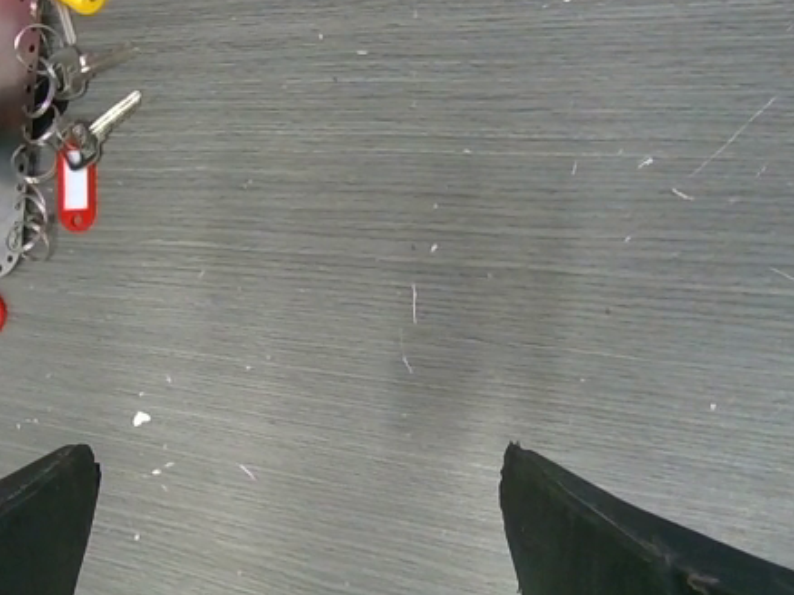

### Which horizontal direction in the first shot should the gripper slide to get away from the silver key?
right

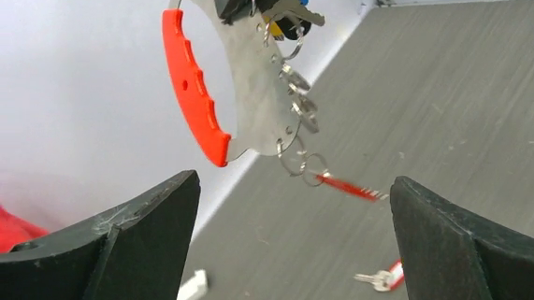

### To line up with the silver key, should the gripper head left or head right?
right

